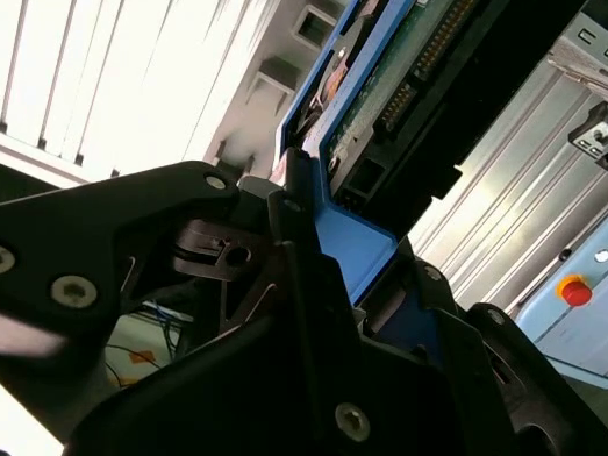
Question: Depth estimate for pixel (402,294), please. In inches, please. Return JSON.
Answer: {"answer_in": 5.0}

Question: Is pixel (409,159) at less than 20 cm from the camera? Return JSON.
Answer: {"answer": true}

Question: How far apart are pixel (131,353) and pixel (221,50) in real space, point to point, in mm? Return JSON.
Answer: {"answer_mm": 1377}

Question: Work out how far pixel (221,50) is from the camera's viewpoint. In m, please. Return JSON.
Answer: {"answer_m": 0.441}

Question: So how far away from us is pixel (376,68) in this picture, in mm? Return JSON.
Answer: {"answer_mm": 146}

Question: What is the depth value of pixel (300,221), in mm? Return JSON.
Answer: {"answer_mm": 112}

